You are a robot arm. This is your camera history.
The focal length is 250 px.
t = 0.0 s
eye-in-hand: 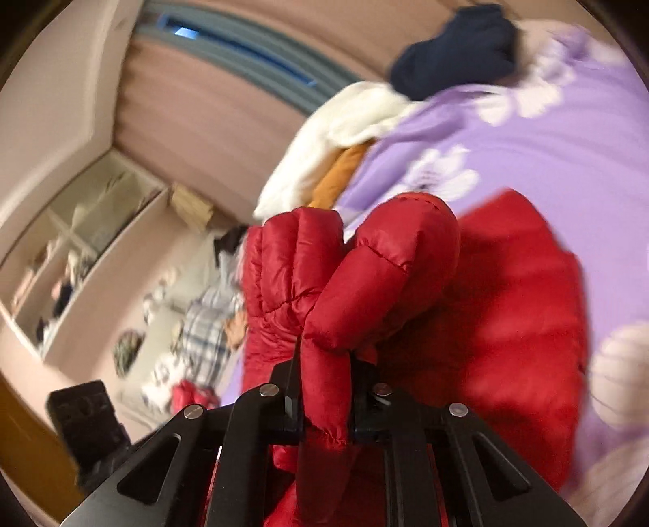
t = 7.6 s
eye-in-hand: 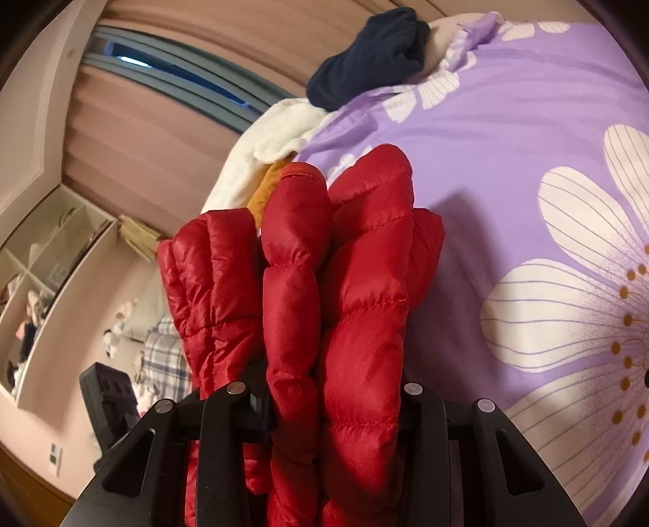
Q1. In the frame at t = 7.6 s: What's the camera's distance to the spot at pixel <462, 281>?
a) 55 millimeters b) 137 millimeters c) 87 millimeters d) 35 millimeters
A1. b) 137 millimeters

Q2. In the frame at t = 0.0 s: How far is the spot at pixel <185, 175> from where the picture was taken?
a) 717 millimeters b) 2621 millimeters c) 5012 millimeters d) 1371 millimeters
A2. d) 1371 millimeters

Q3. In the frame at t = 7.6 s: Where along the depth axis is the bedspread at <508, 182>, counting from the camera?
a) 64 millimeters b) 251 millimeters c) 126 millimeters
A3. c) 126 millimeters

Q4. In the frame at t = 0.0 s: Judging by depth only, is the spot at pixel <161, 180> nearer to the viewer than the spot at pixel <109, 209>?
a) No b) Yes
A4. a) No

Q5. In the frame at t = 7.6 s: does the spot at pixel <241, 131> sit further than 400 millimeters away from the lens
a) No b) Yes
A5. b) Yes

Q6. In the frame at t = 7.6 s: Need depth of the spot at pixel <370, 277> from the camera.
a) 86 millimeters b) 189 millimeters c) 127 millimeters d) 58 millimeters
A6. a) 86 millimeters

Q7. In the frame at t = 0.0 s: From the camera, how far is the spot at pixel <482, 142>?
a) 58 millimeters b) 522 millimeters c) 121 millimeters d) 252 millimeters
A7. d) 252 millimeters

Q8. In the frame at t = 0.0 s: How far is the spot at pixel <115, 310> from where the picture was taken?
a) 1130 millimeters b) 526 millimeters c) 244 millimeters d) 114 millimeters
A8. a) 1130 millimeters

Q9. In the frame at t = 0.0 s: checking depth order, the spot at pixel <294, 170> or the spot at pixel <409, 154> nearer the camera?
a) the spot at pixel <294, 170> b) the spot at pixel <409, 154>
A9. b) the spot at pixel <409, 154>

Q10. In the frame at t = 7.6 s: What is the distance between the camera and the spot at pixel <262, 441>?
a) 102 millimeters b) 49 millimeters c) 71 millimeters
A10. c) 71 millimeters

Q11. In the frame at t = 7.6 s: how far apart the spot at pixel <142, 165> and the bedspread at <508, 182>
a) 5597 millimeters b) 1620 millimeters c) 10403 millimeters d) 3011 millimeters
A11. b) 1620 millimeters

